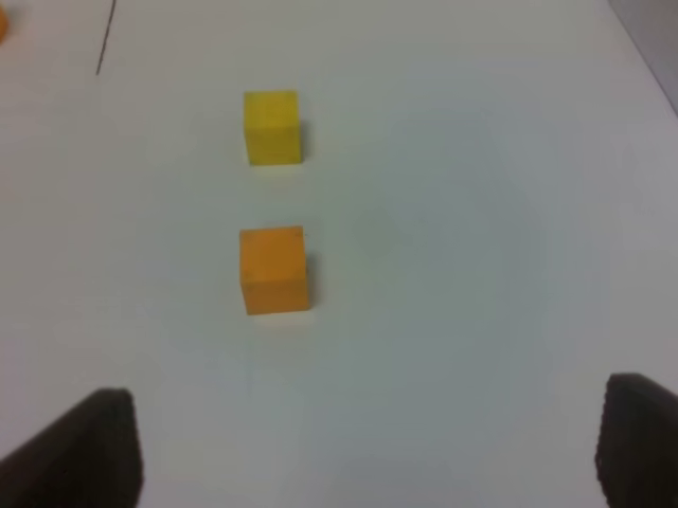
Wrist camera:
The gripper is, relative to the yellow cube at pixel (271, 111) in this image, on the right.
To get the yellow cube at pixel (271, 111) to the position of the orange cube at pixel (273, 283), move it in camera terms 10 mm right, 121 mm down and 87 mm back.
